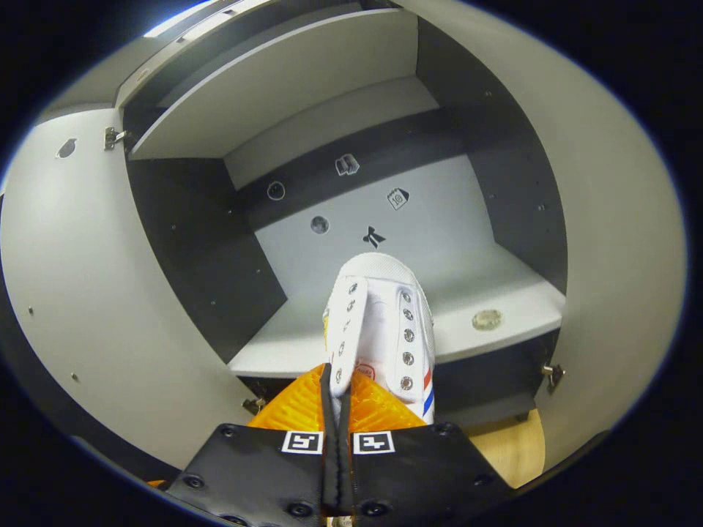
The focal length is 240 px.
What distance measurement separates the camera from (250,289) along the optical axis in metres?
0.413

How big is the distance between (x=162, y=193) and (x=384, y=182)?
0.370 meters

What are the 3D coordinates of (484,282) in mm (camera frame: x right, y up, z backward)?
(189, -30, -291)

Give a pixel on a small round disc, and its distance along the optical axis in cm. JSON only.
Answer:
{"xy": [486, 318], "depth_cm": 22.1}

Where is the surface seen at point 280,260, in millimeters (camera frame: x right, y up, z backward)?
(-148, 7, -474)

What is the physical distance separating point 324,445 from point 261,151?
485 millimetres

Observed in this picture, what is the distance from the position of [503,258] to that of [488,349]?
0.208 m

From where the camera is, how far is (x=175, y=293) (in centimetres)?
25.8

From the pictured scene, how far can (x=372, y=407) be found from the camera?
0.090 m

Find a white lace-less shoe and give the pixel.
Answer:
(382, 329)

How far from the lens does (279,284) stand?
0.497 meters

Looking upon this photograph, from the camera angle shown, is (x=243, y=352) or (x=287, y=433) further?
(x=243, y=352)

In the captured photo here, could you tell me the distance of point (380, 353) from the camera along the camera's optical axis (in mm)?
134

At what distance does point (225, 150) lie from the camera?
1.238ft

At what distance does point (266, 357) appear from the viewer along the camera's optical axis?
0.994 ft

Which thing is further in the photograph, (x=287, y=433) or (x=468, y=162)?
(x=468, y=162)

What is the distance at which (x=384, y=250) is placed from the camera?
16.69 inches

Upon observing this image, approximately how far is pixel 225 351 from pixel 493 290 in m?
0.412

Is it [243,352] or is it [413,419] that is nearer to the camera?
[413,419]
